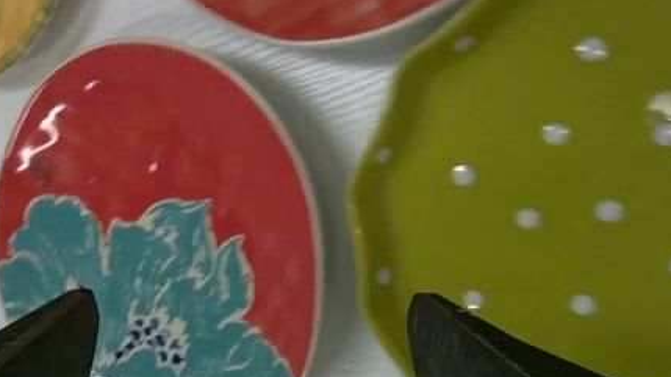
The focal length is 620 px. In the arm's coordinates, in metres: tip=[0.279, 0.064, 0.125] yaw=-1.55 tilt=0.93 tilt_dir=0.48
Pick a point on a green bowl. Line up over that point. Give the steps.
Green bowl: pixel (552, 180)
Spot straight below the gripper: (399, 256)
Gap right in the picture ≈ 0.055 m
Gap up in the picture ≈ 0.029 m
Picture right, in the arm's axes = (cos(yaw), sin(yaw)) = (cos(-1.55), sin(-1.55)) = (0.021, -1.000)
Picture up, in the arm's axes = (-sin(yaw), cos(yaw)) = (1.000, 0.021)
Move = gap right × picture right + gap up × picture up = 0.055 × (0.021, -1.000) + 0.029 × (1.000, 0.021) = (0.030, -0.054) m
Goal = tip + move = (0.279, 0.064) + (0.030, -0.054) = (0.309, 0.010) m
Length of the move = √(0.030² + (-0.054)²) = 0.062 m
Lined up before the move (within 0.02 m)? 0.062 ≥ 0.02, so no
